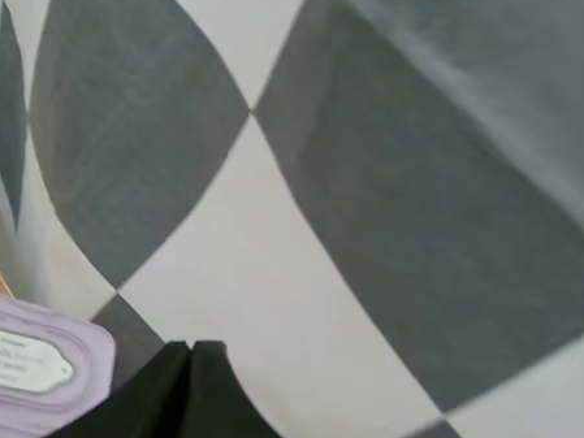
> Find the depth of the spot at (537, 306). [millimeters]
158 mm
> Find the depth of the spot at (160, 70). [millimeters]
247 mm
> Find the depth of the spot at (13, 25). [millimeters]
334 mm
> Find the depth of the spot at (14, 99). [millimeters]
352 mm
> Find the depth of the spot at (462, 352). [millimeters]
176 mm
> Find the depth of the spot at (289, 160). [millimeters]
209 mm
